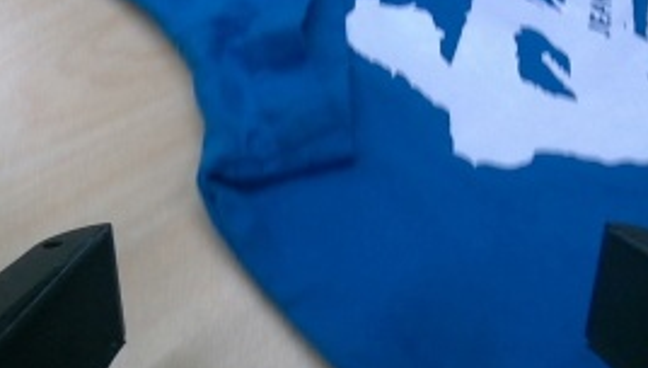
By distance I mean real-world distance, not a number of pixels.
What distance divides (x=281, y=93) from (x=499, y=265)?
7.7 centimetres

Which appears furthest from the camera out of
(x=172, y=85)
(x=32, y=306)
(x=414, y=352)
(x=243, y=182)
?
(x=172, y=85)

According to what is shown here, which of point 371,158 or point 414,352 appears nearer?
point 414,352

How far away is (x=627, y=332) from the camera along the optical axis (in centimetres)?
8.1

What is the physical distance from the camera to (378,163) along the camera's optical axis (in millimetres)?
149

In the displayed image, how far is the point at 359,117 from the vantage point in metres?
0.157

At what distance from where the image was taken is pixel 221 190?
5.48 inches

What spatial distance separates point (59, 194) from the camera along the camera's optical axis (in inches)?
5.47

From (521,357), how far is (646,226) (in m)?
0.055

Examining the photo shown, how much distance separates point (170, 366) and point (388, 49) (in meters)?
0.116

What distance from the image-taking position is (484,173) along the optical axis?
150 mm

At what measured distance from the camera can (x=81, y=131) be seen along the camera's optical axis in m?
0.151

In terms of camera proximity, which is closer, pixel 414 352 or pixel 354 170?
pixel 414 352

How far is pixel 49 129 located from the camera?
0.150 m

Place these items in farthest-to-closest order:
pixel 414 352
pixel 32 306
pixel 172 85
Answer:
pixel 172 85
pixel 414 352
pixel 32 306

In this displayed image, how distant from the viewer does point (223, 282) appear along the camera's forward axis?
0.421ft

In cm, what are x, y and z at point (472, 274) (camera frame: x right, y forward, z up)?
(3.7, 13.2, -2.3)

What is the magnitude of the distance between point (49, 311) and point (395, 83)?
123 millimetres

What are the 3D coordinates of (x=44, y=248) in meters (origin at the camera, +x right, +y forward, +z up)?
(-0.044, 0.080, -0.010)

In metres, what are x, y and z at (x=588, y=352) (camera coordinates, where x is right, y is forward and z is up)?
(0.063, 0.124, -0.040)

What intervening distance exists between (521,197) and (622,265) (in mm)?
65

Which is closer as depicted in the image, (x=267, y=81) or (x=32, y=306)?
(x=32, y=306)

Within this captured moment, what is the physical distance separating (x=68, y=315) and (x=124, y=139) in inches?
3.43
